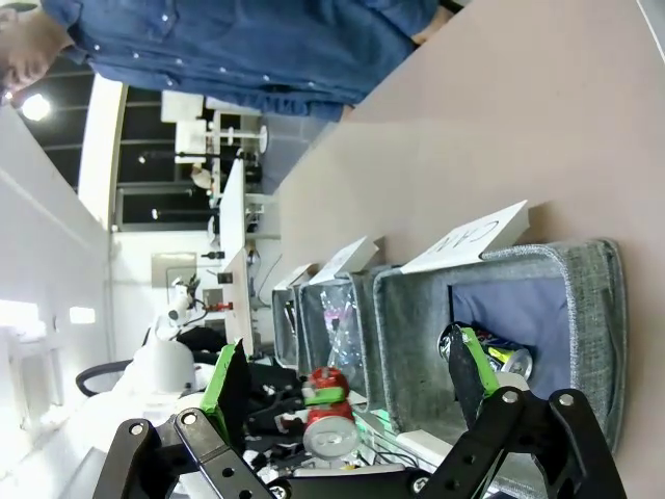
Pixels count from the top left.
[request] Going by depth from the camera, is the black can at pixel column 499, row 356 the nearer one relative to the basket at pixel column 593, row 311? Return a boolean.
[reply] false
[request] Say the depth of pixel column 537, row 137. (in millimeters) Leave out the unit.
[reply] 370
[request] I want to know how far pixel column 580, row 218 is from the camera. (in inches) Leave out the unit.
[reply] 12.7
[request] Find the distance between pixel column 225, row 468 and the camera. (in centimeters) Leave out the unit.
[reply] 7.9
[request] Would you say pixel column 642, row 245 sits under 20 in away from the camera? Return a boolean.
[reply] true
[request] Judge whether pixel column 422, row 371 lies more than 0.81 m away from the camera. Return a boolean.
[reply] false
